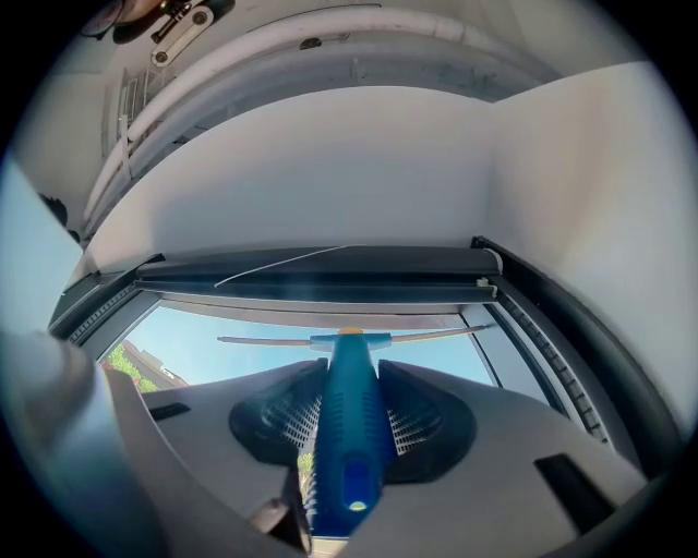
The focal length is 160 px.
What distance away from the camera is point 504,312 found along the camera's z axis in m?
0.155

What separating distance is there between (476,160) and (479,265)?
184 mm

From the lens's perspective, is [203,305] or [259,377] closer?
[259,377]

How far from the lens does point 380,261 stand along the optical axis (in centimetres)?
21.1

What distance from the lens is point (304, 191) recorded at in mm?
258

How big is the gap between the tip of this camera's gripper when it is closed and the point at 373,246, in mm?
162

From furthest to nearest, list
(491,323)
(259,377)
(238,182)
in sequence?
(238,182), (491,323), (259,377)

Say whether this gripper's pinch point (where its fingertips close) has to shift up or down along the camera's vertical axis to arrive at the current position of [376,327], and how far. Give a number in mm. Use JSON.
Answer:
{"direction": "down", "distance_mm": 36}

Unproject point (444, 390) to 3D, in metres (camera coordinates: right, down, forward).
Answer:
(0.041, 0.049, 0.059)

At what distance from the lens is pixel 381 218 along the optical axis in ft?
0.894

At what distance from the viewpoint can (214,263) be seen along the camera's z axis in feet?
0.758

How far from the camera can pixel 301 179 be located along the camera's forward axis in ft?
0.812

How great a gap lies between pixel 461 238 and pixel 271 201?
1.194 ft

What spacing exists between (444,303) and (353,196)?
213 millimetres

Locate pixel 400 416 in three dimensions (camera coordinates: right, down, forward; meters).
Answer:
(0.028, 0.079, 0.076)

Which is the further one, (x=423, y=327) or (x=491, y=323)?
(x=423, y=327)

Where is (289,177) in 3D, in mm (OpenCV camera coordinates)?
(-107, -176, 246)

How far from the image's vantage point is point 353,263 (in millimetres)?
211

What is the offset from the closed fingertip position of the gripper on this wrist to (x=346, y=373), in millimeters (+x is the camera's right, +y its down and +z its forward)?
(3, 8, -8)

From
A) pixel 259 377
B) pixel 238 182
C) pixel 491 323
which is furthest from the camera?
pixel 238 182

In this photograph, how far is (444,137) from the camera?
194 millimetres

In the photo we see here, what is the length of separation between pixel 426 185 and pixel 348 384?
0.292 meters

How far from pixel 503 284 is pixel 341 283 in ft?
0.701

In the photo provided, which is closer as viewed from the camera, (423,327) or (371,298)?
(371,298)

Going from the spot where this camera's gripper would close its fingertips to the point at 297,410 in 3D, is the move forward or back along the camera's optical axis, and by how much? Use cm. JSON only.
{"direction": "back", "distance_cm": 3.4}

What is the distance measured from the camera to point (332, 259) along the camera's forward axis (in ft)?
0.705

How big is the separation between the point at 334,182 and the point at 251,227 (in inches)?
7.44
